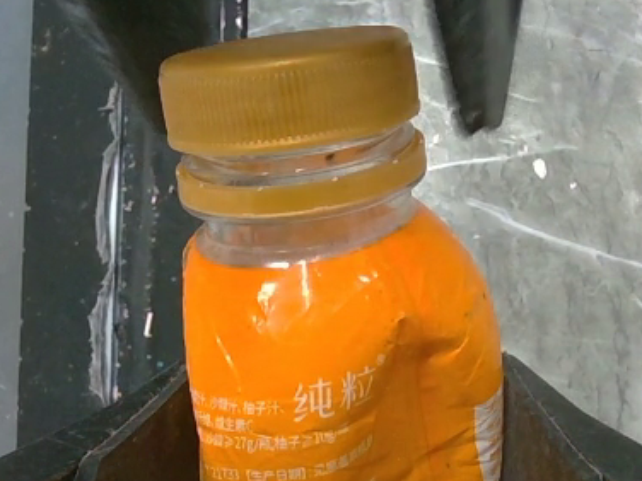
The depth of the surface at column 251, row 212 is 9.6 cm.
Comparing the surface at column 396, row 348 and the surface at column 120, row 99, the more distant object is the surface at column 120, row 99.
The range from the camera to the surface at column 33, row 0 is 36.9 cm.
